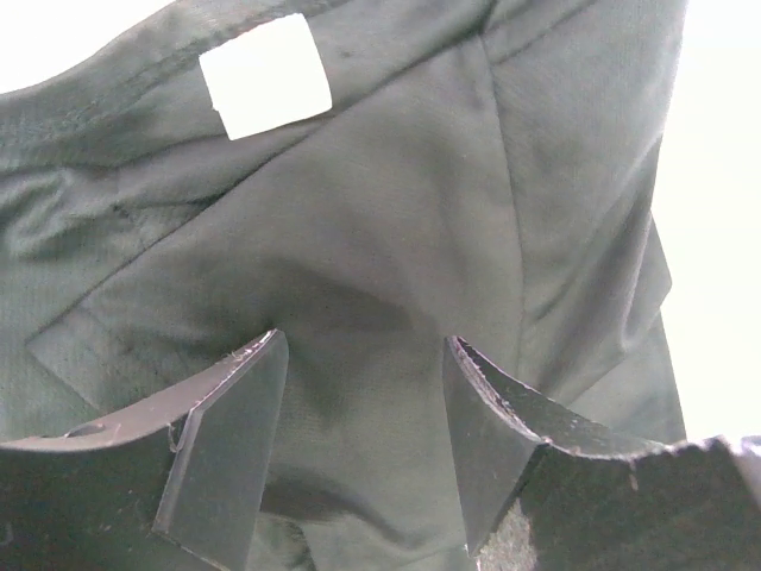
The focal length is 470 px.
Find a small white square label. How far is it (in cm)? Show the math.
Pixel: (265, 77)
Edge pixels: (210, 94), (320, 59)
Apparent size = sqrt((320 - 210)**2 + (94 - 59)**2) = 115 px
Actual size ~ 3.1 cm
Distance from the camera = focal length * actual size / apparent size = 470 * 3.1 / 115 = 12.7 cm
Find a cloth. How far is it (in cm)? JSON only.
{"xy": [466, 196], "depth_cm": 15.1}
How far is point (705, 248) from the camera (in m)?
0.197
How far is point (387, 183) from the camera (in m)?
0.142
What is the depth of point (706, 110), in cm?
17.6
